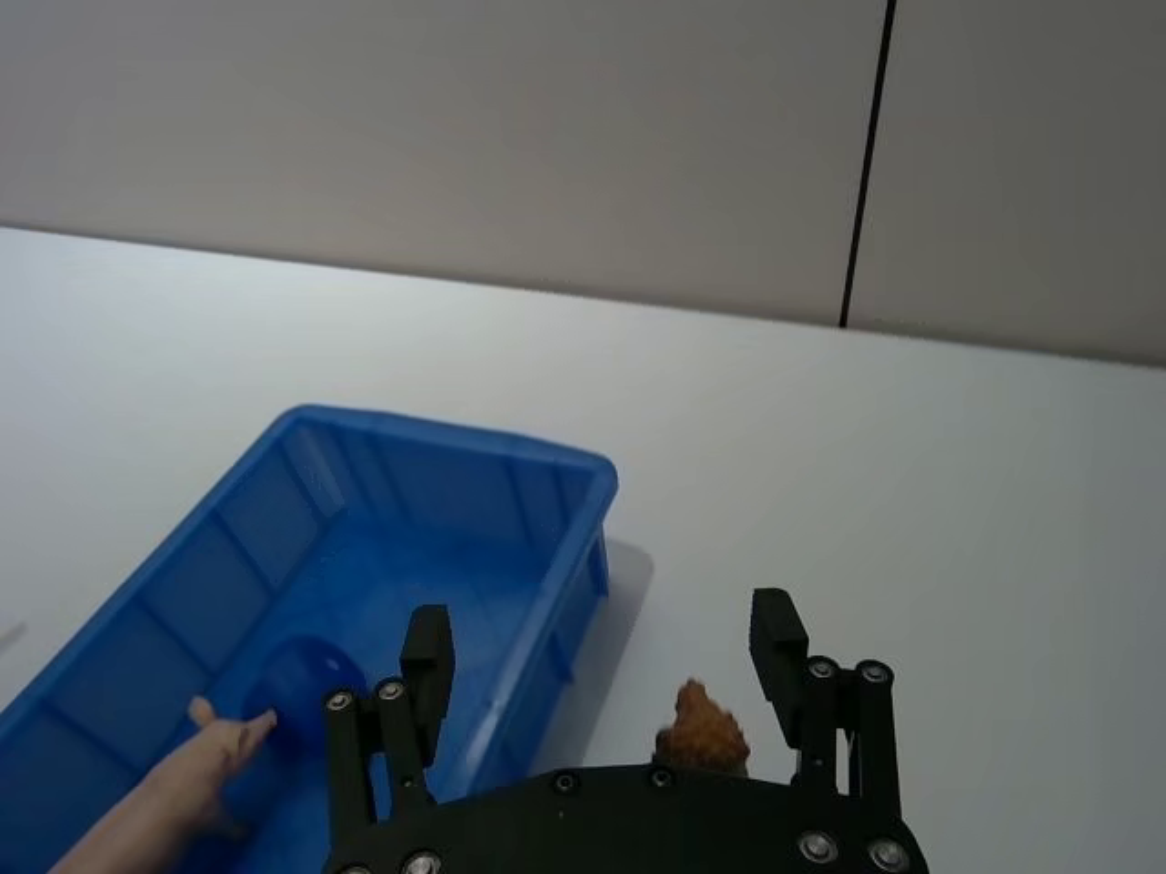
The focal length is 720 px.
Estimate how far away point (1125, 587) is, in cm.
31.4
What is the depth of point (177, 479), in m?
0.448
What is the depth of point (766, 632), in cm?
16.1
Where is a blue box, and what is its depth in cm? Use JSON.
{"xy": [357, 518], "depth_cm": 39.3}
